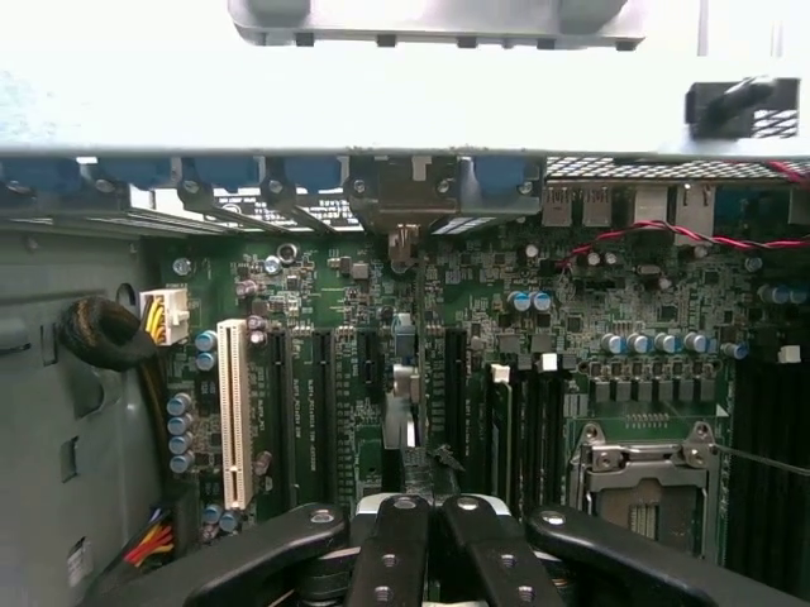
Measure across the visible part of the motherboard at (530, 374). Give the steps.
Real size ≈ 27.3 cm
Endpoints: (168, 374), (734, 374)
Size in pixels = 734 − 168 = 566 px
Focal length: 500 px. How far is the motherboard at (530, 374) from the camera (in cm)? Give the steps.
Depth = focal length × real size / size in pixels = 500 × 27.3 / 566 = 24.1 cm
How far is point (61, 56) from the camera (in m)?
0.077
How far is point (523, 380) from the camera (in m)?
0.232
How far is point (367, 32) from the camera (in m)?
0.239
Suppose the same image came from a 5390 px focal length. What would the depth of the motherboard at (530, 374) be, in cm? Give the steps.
Depth = focal length × real size / size in pixels = 5390 × 27.3 / 566 = 260.0 cm
